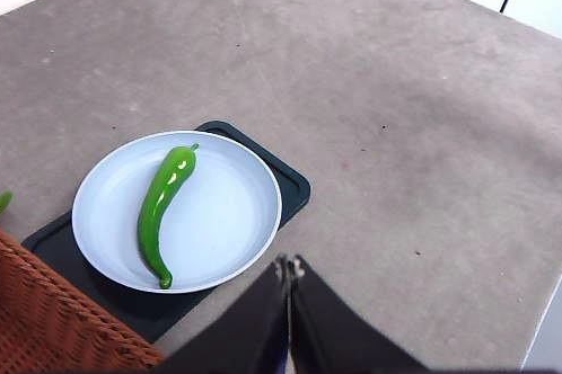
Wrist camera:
Is less or more of the pepper located at (176, 168) found on the photo's right half than on its left half? -> less
To blur out the pepper located at (176, 168) for privacy, which half of the image can stay sharp, left or right? -> right
